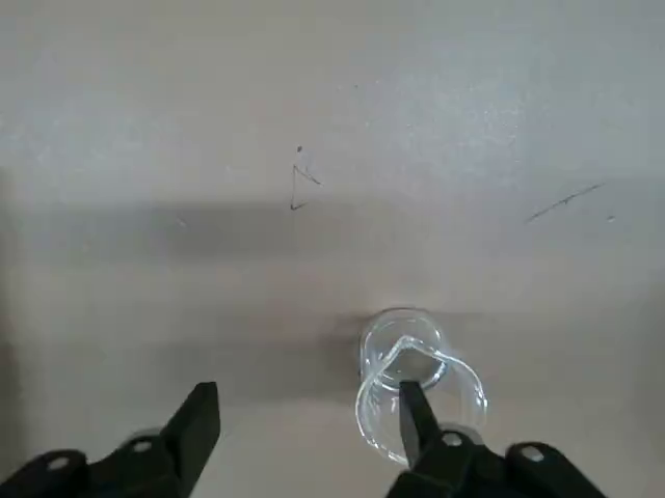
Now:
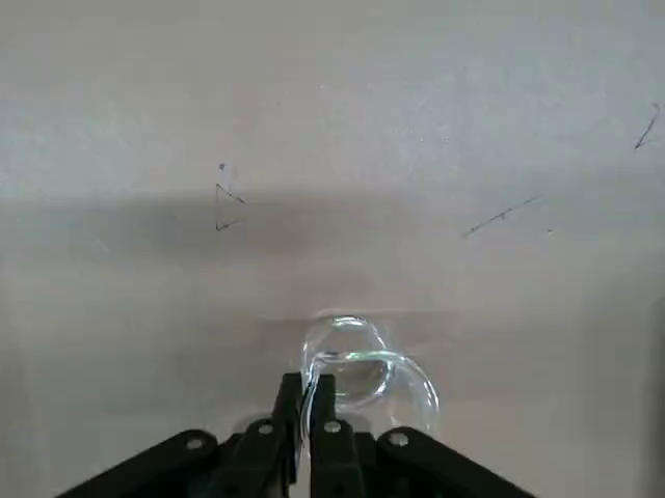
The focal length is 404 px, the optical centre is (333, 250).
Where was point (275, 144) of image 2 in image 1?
[351, 129]
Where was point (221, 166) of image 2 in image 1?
[299, 149]
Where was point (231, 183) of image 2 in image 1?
[307, 165]
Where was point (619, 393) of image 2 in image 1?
out of view
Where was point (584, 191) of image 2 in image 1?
[647, 179]
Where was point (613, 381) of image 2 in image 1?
out of view
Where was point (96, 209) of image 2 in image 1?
[178, 186]
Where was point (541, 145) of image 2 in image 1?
[607, 135]
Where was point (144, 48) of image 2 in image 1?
[233, 36]
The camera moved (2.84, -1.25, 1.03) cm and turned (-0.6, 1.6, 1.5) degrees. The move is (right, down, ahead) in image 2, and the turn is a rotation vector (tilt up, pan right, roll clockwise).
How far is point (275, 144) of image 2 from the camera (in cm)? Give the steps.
In image 1: (351, 129)
Lens distortion: small
Corrected for the turn = (351, 129) rotated by (0.6, -1.6, -1.5) degrees = (337, 124)
Disparity in x = 337 − 275 = 62 px
Pixels from centre = 337 − 333 = 4 px
Depth = (focal length × move right − pixels from centre × move ahead) / disparity = (404 × 2.84 − 4 × 1.03) / 62 = (1147.36 − 4.12) / 62 = 1143.24 / 62 = 18.4 cm
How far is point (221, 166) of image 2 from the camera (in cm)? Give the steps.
In image 1: (299, 149)
Lens distortion: small
Corrected for the turn = (299, 149) rotated by (0.6, -1.6, -1.5) degrees = (285, 145)
Disparity in x = 285 − 221 = 64 px
Pixels from centre = 285 − 333 = -48 px
Depth = (focal length × move right − pixels from centre × move ahead) / disparity = (404 × 2.84 − (-48) × 1.03) / 64 = (1147.36 − (-49.44)) / 64 = 1196.8 / 64 = 18.7 cm
